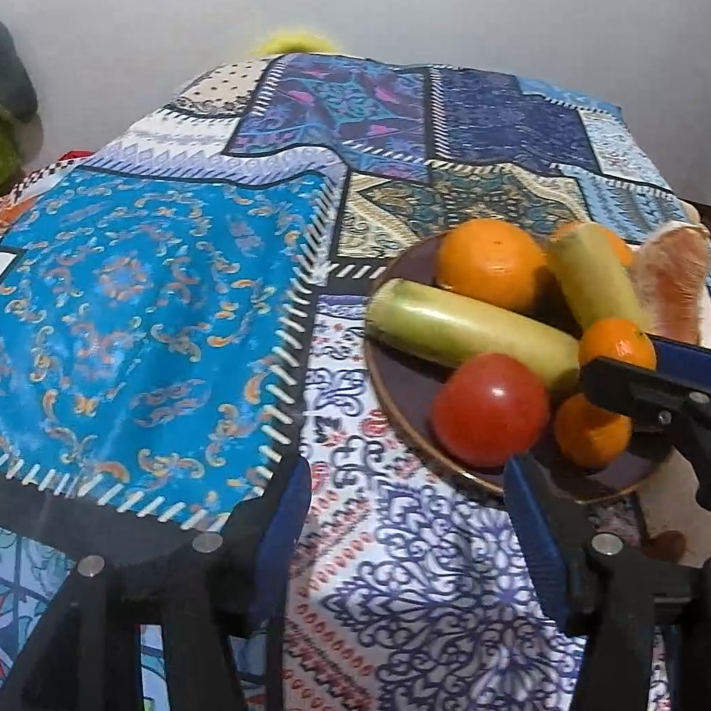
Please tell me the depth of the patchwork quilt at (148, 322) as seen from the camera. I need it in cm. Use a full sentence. The estimated depth of the patchwork quilt at (148, 322) from the camera is 19.1 centimetres.
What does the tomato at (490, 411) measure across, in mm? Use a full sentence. Width-wise, the tomato at (490, 411) comes in at 46 millimetres.
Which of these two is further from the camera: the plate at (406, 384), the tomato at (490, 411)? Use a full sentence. Depth comparison of the plate at (406, 384) and the tomato at (490, 411): the farther is the plate.
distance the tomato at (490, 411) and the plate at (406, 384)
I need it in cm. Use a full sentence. The estimated distance from the plate at (406, 384) to the tomato at (490, 411) is 5.3 centimetres.
